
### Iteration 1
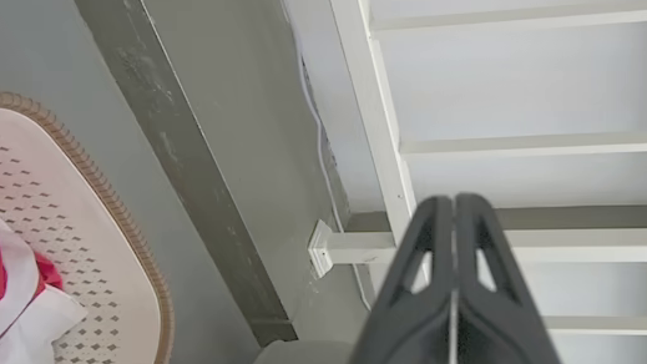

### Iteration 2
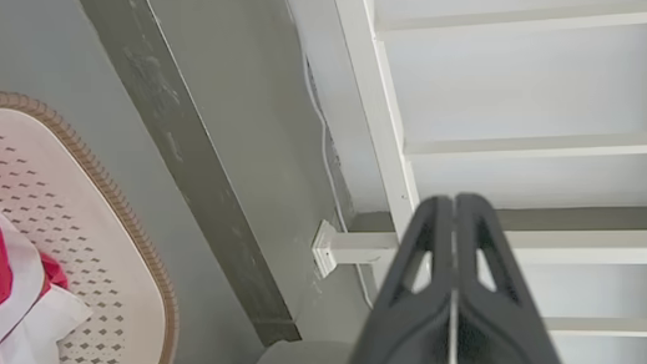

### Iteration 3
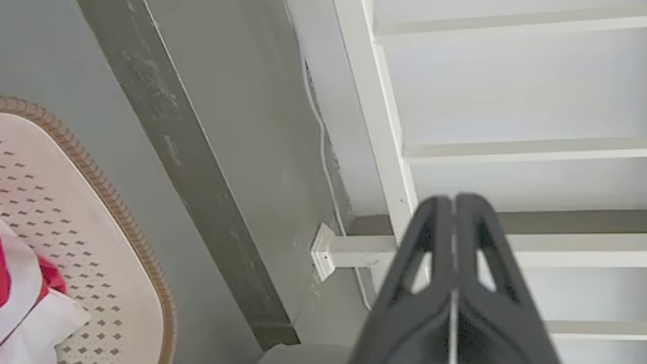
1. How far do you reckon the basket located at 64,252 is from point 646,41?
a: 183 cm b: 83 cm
b
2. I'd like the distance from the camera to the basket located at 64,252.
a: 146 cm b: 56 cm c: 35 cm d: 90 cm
b
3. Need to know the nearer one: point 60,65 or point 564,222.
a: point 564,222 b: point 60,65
b
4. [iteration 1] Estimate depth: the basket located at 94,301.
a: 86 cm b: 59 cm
b
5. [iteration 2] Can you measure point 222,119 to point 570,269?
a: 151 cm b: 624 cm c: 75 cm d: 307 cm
c
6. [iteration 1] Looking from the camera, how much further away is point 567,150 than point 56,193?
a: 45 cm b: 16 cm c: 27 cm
c
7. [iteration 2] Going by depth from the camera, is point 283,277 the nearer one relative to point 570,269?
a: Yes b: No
a
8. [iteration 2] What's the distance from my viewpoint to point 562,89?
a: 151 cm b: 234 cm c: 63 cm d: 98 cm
d
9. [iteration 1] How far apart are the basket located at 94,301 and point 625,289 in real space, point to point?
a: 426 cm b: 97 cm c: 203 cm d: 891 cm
b
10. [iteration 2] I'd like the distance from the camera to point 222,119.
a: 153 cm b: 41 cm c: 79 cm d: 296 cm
c
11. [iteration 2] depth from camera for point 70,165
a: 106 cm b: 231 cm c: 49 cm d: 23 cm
c
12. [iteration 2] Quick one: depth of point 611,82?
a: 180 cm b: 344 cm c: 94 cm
c
